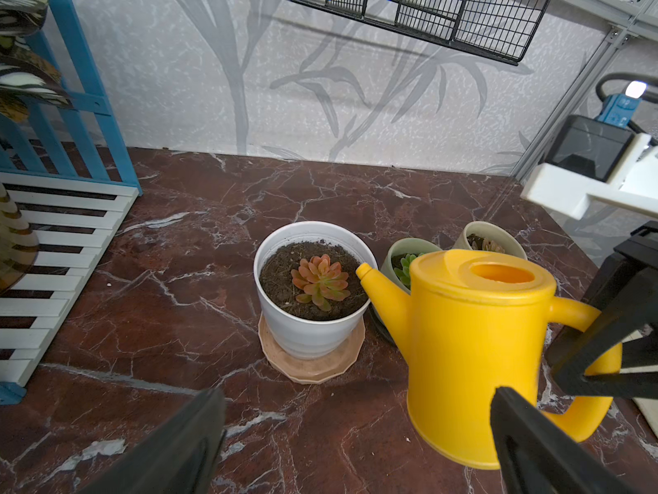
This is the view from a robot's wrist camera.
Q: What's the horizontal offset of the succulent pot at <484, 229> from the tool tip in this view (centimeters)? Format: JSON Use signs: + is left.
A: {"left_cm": -21.8}
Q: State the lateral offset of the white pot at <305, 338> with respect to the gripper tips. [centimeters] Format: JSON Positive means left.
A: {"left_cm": 4.7}
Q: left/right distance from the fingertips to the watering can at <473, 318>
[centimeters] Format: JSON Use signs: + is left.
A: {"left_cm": -7.1}
